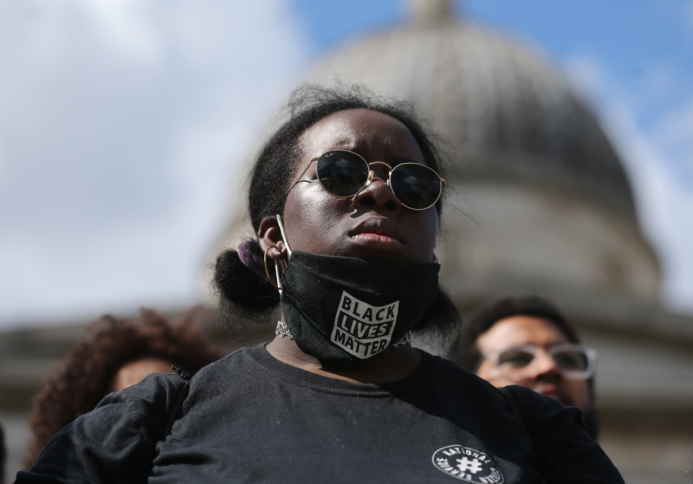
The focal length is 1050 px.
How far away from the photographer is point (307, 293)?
7.32 feet

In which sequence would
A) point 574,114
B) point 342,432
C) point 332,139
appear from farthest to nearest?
point 574,114 > point 332,139 > point 342,432

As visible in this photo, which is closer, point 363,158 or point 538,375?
point 363,158

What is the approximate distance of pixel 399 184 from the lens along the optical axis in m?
2.27

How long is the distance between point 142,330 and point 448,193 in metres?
1.51

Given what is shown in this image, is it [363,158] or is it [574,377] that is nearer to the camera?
[363,158]

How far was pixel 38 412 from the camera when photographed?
3.96 meters

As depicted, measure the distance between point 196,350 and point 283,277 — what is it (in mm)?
1871

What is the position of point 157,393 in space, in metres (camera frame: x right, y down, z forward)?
(-0.38, 0.31, 2.12)

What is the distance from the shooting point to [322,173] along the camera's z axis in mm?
2285

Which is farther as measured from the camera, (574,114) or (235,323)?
(574,114)

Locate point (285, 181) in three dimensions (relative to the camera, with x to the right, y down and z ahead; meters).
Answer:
(-0.14, -0.14, 2.48)

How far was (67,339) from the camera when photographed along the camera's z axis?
18594 millimetres

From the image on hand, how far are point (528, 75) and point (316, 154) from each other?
1295 inches

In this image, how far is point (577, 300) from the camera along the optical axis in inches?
777

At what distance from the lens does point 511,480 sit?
202 cm

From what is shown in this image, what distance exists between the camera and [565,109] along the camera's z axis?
111 feet

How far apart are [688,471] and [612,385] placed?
1613 cm

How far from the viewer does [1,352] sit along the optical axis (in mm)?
17672

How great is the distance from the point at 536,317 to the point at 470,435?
2.40 m

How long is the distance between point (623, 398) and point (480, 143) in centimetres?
1503

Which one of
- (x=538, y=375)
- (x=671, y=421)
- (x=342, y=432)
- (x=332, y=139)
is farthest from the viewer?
(x=671, y=421)

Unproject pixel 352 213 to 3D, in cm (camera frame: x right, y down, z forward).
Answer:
(1, -6, 223)
